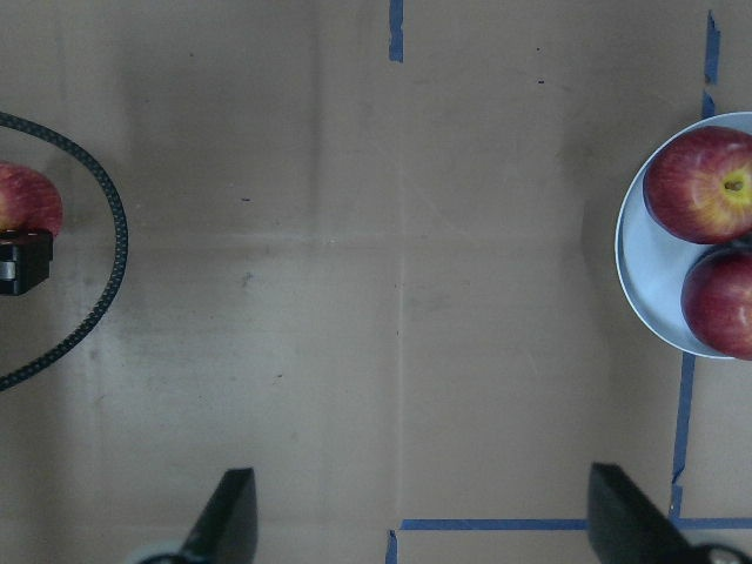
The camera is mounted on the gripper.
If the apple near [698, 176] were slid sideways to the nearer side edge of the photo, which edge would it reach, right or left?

right

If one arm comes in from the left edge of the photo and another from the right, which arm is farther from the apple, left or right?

left

